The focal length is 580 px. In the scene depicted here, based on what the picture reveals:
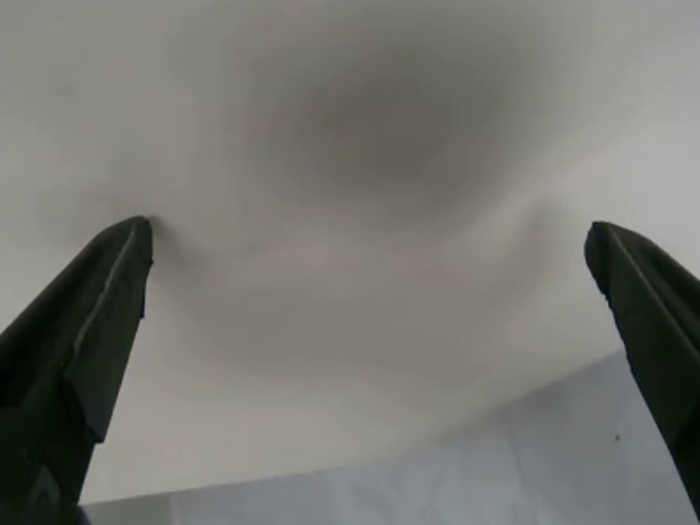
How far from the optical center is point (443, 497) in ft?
2.324

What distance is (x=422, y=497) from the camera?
0.724m

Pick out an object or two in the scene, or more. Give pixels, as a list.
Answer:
- door [351, 111]

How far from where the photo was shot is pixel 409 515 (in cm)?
72.7

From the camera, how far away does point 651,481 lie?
596mm

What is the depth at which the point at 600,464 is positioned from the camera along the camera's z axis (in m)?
0.625
